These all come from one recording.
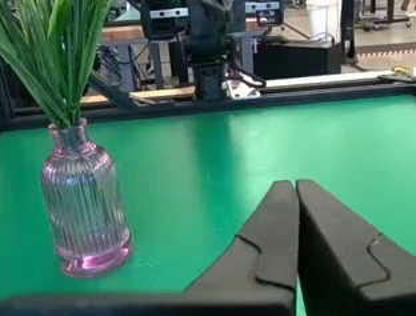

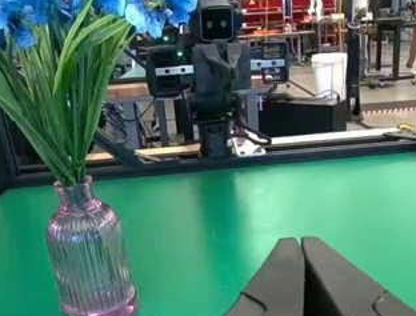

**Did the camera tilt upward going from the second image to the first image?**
no

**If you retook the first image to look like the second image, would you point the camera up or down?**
up

